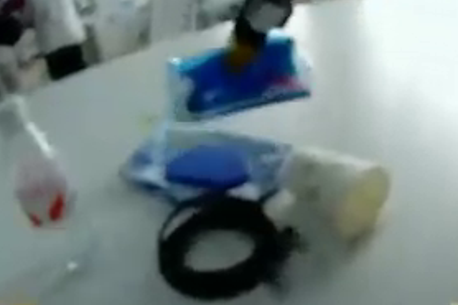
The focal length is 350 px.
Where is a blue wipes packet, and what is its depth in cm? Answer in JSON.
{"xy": [208, 88], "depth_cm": 34.1}
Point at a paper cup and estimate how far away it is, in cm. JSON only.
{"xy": [343, 187], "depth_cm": 28.0}
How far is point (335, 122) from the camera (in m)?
0.480
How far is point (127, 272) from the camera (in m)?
0.306
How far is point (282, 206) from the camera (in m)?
0.351
